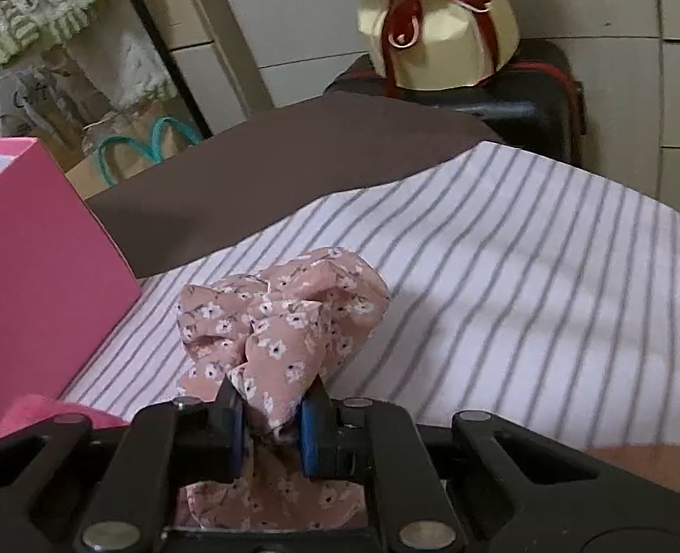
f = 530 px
Distance from camera: which is greater, the surface at (143, 233) or the surface at (380, 113)?
The surface at (380, 113).

Is the separation between the surface at (276, 513) and the camera under 6 cm? Reply YES or NO.
NO.

how far away is the surface at (402, 114) from the camera in this shot
About 38.1 cm.

Which is the far one, the surface at (602, 12) or the surface at (611, 355)?
The surface at (602, 12).

Range to the surface at (21, 393)?
About 22.9 cm.

Checking: how far is the surface at (402, 114) from the surface at (611, 355)?
About 25.1 cm.

